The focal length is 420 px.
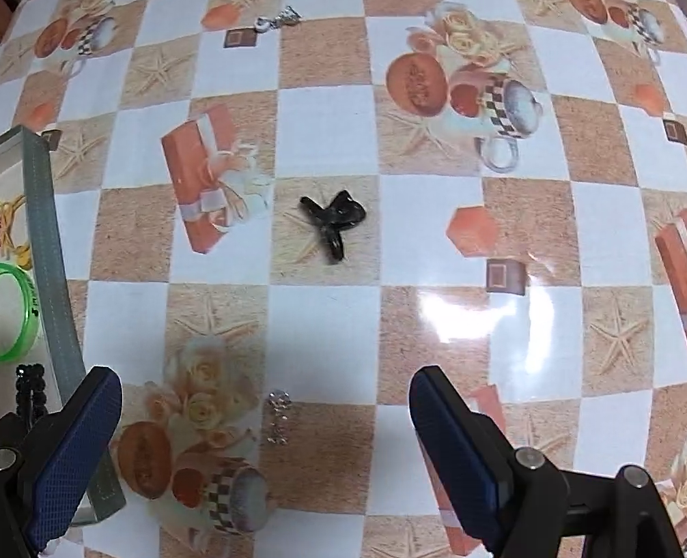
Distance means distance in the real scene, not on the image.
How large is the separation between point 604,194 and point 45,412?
1.335 ft

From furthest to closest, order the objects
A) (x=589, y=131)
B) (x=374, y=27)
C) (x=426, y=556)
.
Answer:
(x=374, y=27), (x=589, y=131), (x=426, y=556)

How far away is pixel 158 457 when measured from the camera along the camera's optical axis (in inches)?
8.96

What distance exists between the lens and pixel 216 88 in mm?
267

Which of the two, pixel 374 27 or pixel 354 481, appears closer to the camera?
pixel 354 481

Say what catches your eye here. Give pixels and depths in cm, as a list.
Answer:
- grey tray [41, 234]: 23.1 cm

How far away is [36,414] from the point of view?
223 mm

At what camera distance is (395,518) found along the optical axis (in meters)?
0.217

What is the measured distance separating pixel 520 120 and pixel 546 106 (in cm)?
2.7

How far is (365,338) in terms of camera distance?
0.235 metres

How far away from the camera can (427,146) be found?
252 mm

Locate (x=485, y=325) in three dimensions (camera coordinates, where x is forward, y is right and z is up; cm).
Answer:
(23.3, 8.3, -2.7)

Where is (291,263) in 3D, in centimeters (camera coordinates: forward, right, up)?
(24.4, -3.0, 0.9)

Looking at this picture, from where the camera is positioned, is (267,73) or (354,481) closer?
(354,481)

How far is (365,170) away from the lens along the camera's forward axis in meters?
0.251

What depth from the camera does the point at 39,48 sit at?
288 mm

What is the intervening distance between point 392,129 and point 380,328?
124 mm

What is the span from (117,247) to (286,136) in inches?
5.34
